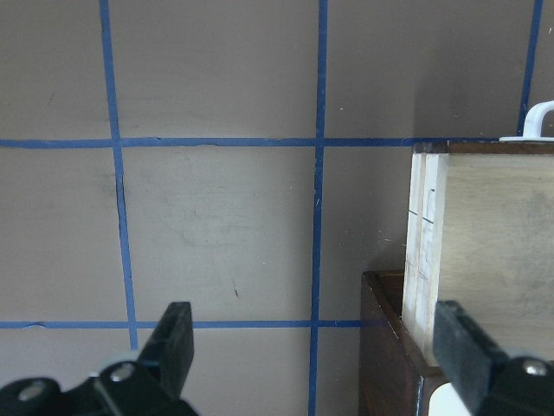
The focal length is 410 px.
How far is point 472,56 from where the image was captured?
462mm

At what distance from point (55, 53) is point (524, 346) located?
585mm

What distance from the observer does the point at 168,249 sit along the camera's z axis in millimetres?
506

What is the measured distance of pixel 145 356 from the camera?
0.11 metres

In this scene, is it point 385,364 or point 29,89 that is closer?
point 385,364

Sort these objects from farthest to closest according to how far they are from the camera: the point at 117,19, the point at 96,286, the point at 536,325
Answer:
the point at 96,286
the point at 117,19
the point at 536,325

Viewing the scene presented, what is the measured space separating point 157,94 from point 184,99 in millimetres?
32

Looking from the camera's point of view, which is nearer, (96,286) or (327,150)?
(327,150)

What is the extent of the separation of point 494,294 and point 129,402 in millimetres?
390

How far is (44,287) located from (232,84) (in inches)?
13.73

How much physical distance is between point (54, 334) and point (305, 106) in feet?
1.43

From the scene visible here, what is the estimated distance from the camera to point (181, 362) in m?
0.13

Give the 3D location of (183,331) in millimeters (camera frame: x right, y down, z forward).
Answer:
(-33, 41, 132)

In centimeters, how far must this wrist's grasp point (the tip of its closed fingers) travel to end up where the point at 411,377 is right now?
21.8

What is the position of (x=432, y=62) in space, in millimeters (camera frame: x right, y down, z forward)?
(170, -165, 463)

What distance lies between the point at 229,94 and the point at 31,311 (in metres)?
0.38

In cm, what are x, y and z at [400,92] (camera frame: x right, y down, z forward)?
(13.5, -13.3, 46.9)

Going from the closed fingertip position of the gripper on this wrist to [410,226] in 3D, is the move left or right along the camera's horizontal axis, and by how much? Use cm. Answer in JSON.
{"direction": "right", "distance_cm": 10.9}

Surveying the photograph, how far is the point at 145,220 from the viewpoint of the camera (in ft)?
1.63

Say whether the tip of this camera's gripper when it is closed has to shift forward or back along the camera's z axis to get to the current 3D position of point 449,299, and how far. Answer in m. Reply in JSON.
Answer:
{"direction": "forward", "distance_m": 0.235}

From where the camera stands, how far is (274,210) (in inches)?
19.59

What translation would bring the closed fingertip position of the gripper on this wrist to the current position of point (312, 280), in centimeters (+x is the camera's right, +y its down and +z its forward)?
(2.4, 5.5, 36.0)

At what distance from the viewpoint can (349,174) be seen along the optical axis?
1.606ft

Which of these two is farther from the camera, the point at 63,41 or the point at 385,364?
the point at 63,41

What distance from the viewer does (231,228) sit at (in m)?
0.50

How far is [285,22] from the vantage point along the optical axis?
449mm

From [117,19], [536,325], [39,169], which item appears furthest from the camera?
[39,169]
